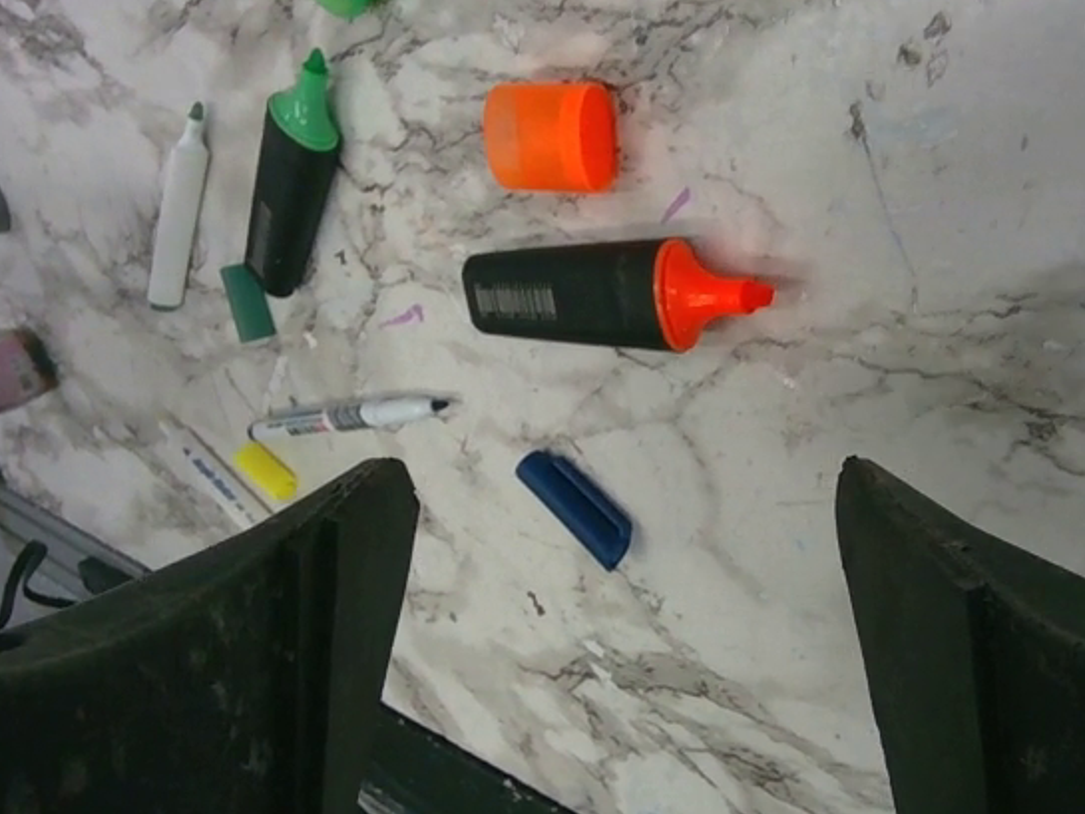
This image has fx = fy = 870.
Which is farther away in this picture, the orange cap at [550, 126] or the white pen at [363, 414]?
white pen
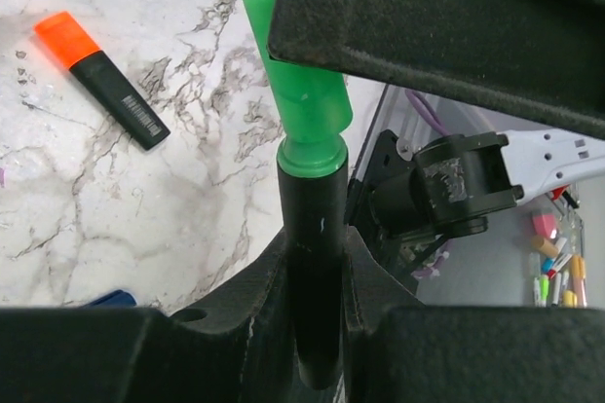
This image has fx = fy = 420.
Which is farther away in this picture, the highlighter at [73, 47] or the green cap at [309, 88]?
highlighter
